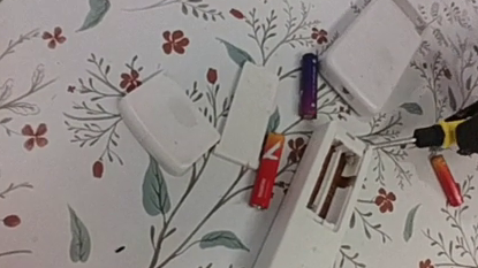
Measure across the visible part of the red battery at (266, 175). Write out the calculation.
Real span: about 4.3 cm
Edge pixels: (259, 207), (277, 133)
Span in the image = sqrt((277 - 259)^2 + (207 - 133)^2) = 76 px
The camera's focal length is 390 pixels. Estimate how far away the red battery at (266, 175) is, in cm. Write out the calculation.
Depth = focal length * real span / span in the image = 390 * 4.3 / 76 = 22.1 cm
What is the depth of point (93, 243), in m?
0.17
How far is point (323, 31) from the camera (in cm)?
26.9
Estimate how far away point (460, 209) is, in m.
0.30
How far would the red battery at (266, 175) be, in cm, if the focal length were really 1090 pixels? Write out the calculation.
Depth = focal length * real span / span in the image = 1090 * 4.3 / 76 = 61.7 cm
